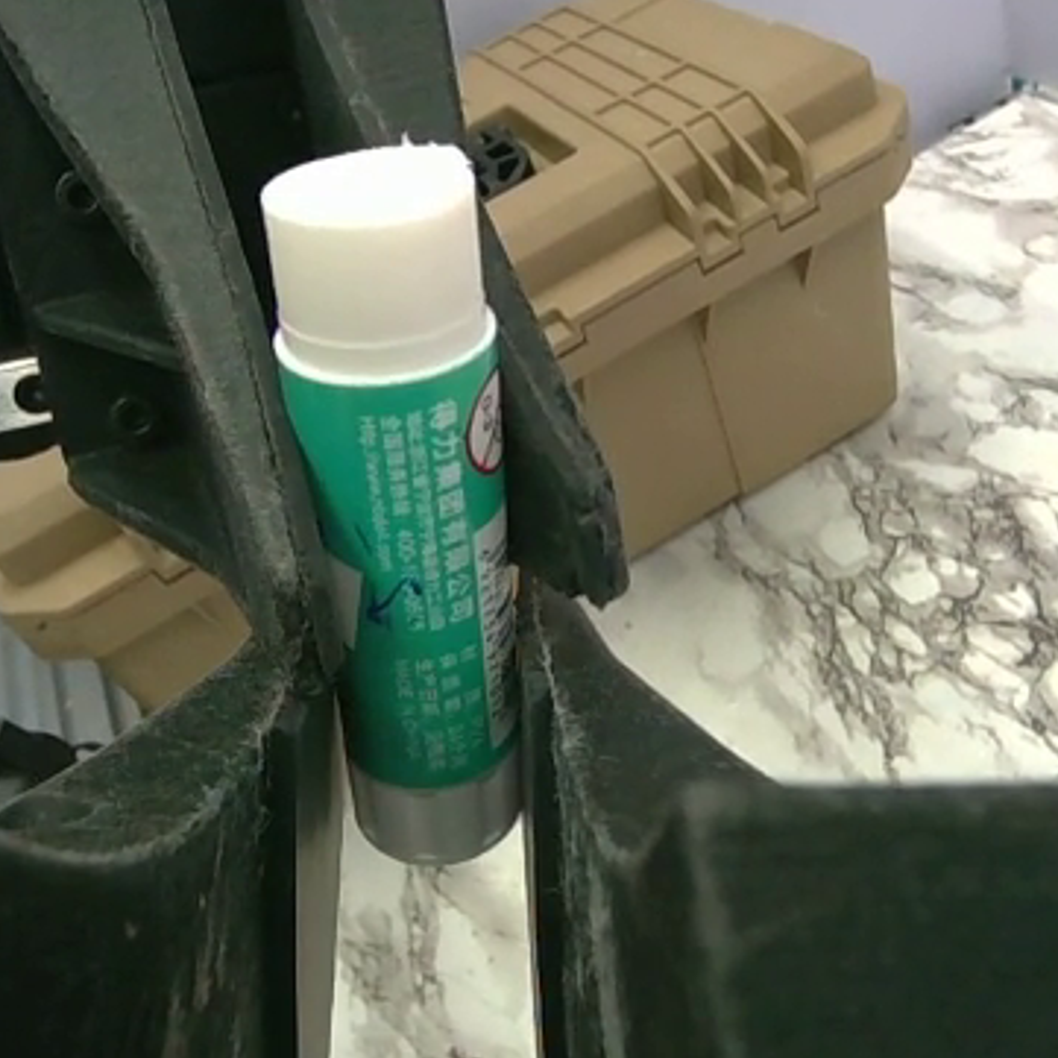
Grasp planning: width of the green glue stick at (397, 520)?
approximately 1.6 cm
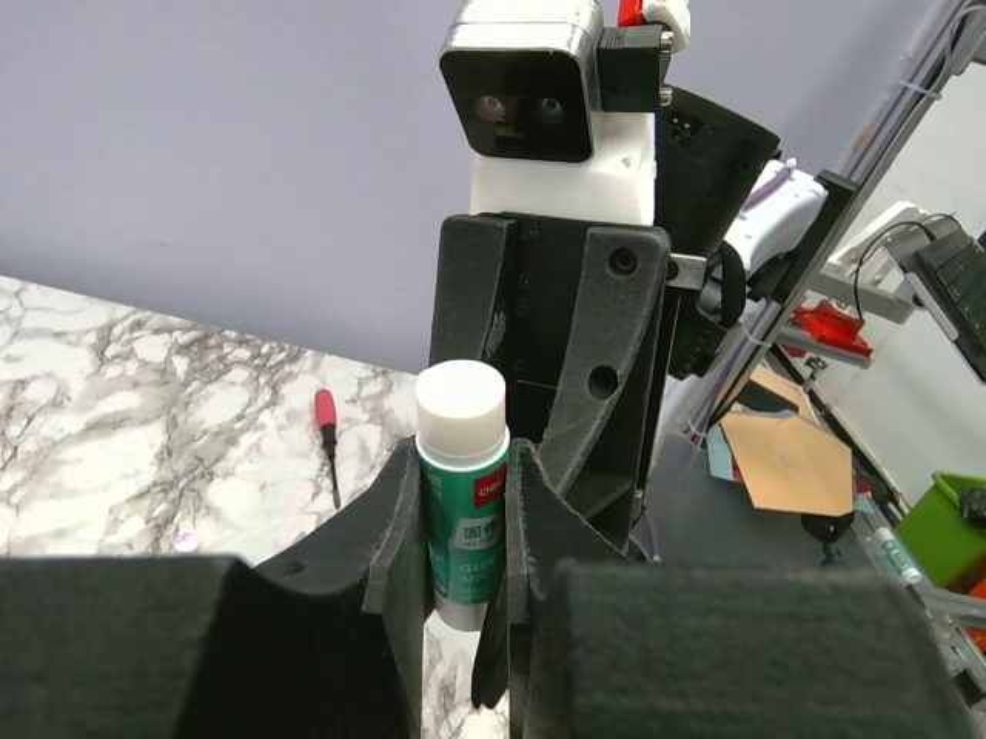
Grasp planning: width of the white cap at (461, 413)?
approximately 1.7 cm
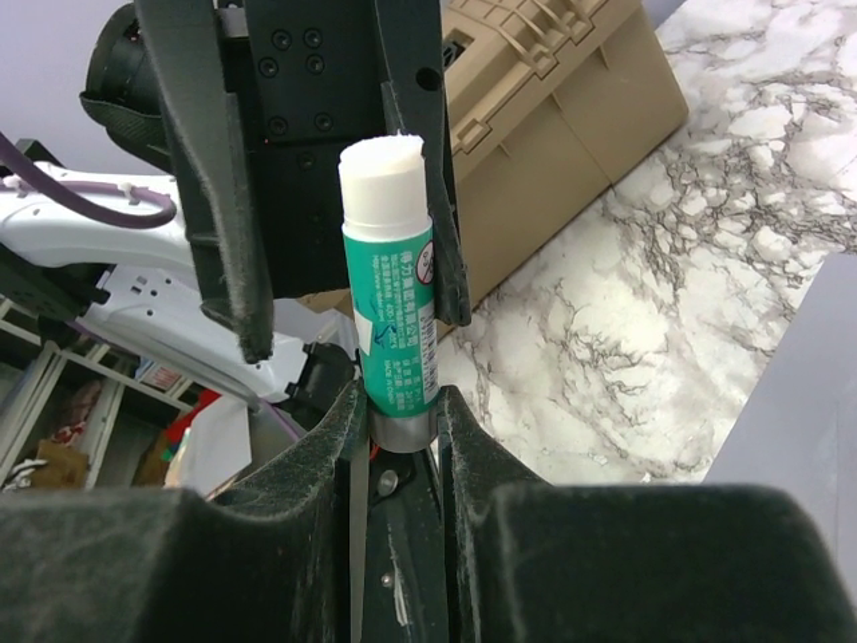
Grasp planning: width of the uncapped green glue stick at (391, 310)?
approximately 1.8 cm
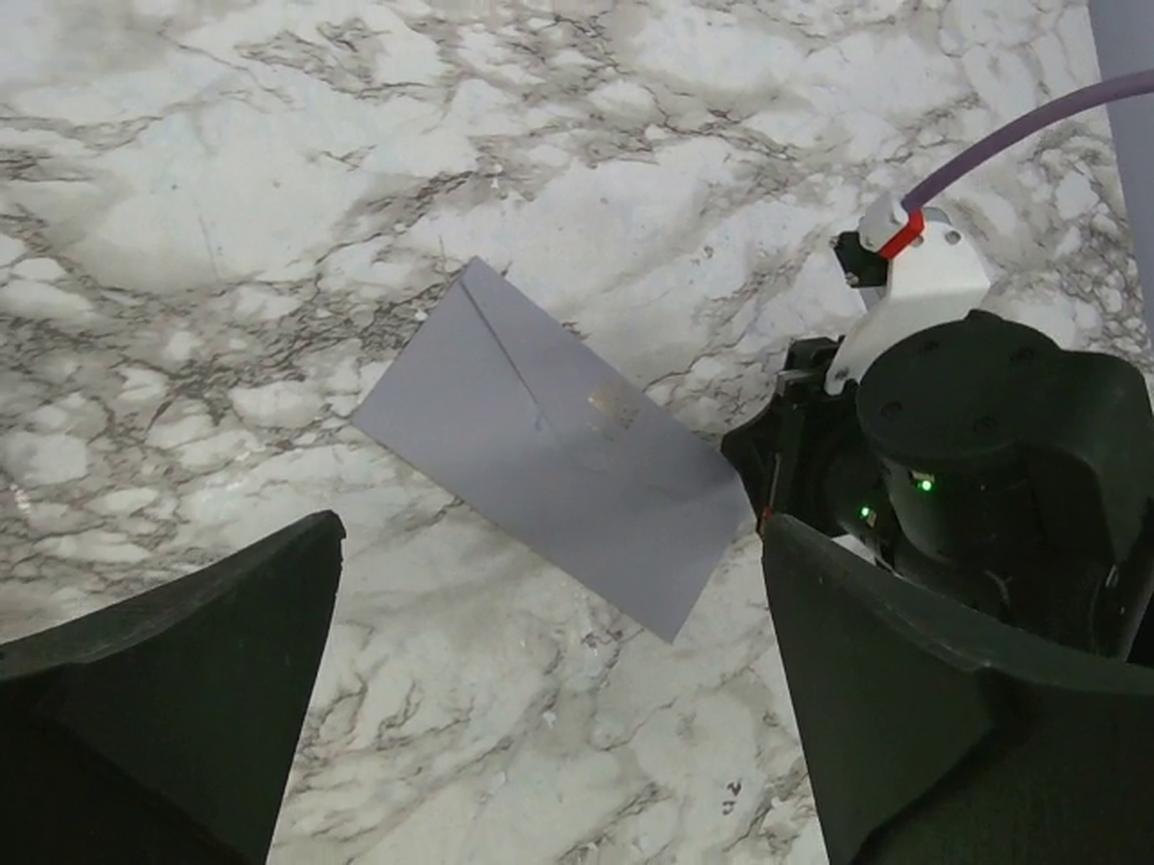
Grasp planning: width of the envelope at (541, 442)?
approximately 11.0 cm
